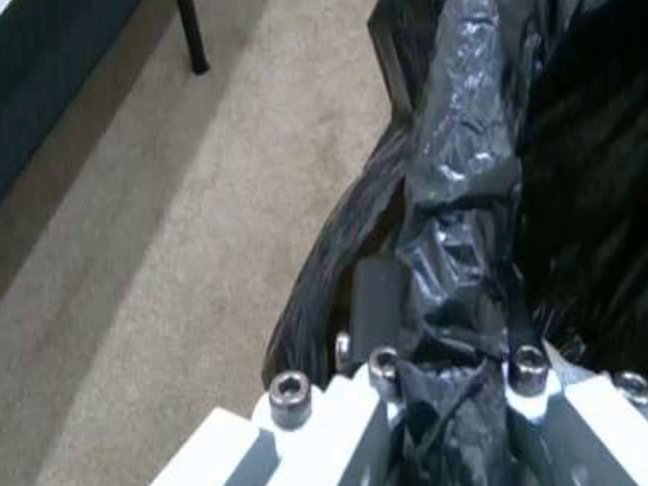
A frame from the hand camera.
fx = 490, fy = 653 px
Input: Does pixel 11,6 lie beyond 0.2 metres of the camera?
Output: yes
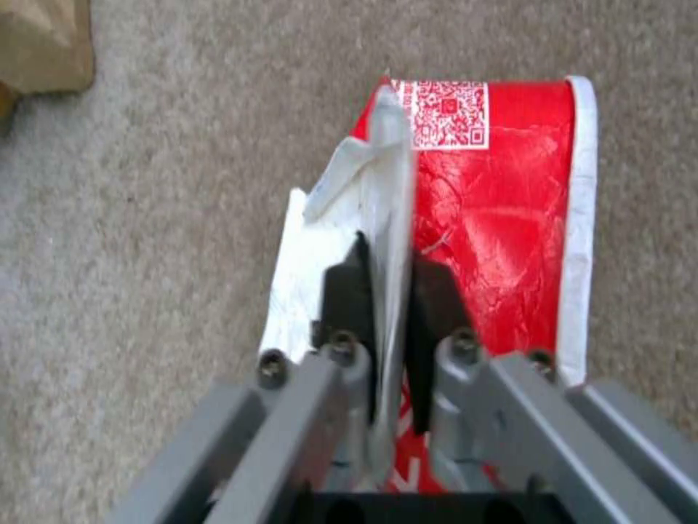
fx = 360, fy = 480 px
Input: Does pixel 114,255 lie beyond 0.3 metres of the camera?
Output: no
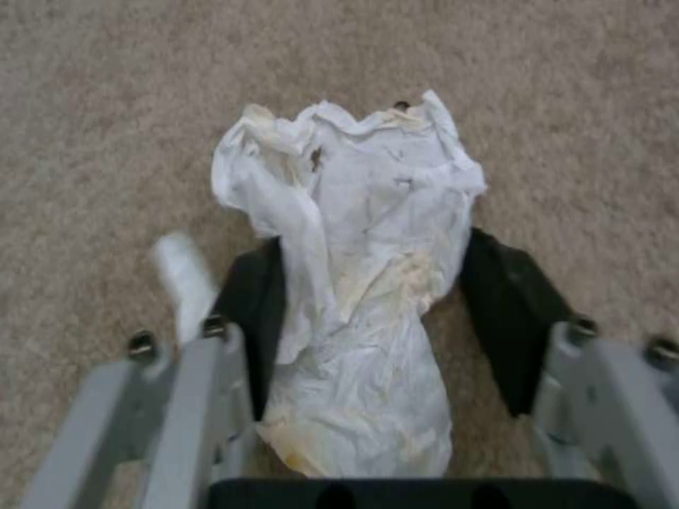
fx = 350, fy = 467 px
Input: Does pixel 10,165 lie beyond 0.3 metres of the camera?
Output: no
